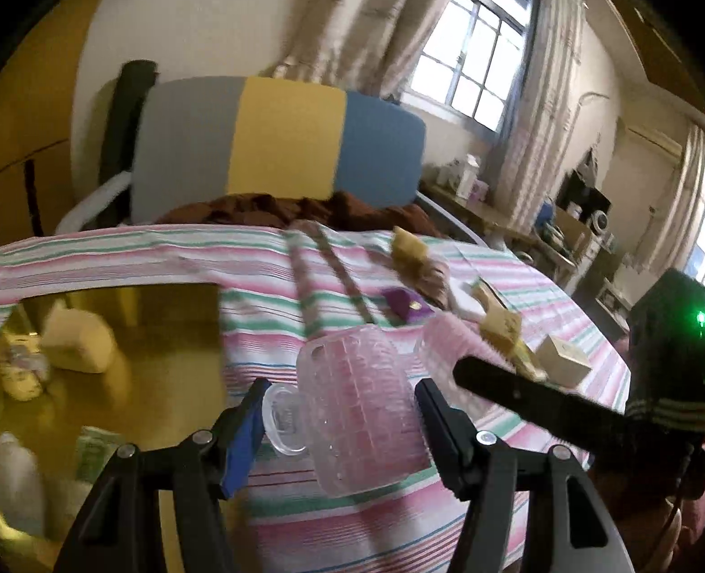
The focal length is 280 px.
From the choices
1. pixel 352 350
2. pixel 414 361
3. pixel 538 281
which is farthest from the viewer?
pixel 538 281

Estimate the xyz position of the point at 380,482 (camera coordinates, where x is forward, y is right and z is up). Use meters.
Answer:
(0.081, 0.011, -0.069)

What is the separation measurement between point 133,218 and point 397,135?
1051 millimetres

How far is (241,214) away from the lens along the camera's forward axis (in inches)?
24.76

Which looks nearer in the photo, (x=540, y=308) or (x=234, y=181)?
(x=540, y=308)

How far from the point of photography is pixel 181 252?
338 mm

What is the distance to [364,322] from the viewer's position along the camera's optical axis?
0.321 m

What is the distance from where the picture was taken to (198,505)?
42mm

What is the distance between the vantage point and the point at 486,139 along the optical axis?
144.3cm

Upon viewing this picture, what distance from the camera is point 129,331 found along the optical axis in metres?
0.214

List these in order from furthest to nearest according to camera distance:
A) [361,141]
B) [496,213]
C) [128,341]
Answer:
[496,213]
[361,141]
[128,341]

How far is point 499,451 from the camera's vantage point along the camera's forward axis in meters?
0.062

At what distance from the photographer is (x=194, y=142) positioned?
0.737 meters

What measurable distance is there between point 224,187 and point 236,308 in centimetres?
74.2

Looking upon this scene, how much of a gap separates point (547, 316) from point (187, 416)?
2.229ft

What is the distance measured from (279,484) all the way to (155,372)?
147 mm

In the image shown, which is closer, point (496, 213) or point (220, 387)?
point (220, 387)

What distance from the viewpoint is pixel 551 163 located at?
136.8 cm

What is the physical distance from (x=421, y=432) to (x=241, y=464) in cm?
6.5

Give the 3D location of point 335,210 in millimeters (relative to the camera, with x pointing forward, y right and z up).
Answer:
(835, -51, 237)

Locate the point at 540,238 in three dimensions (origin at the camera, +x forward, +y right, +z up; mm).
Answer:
(1609, 1323, 365)

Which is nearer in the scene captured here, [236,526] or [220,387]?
[236,526]

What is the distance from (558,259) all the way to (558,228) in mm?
380
